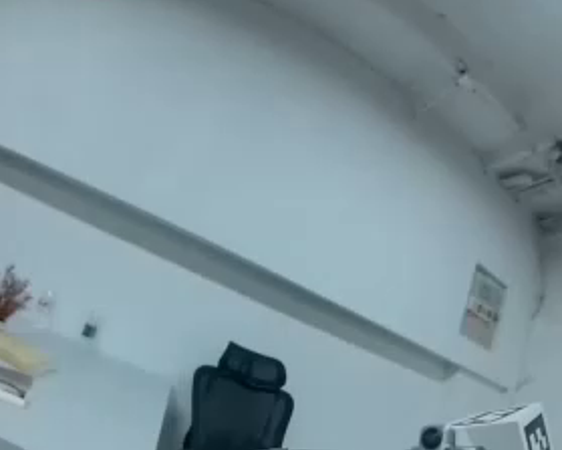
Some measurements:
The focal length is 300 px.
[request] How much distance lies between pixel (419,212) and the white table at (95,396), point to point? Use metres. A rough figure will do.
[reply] About 1.97 m, straight-line.
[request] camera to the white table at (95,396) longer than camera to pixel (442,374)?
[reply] No
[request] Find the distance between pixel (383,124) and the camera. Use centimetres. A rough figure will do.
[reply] Estimated at 198 cm.
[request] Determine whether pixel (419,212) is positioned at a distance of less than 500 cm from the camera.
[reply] Yes
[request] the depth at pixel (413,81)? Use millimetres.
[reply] The camera is 2060 mm from pixel (413,81).
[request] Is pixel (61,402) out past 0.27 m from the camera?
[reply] Yes
